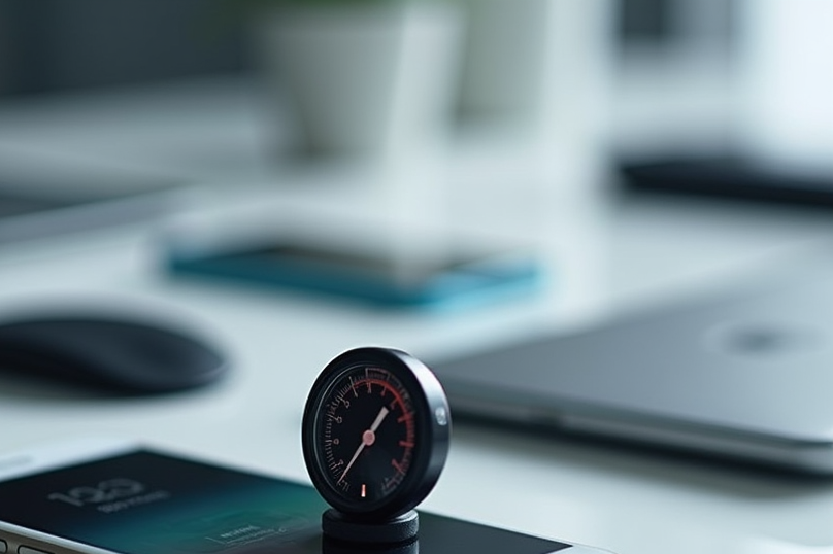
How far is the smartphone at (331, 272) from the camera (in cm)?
91.5
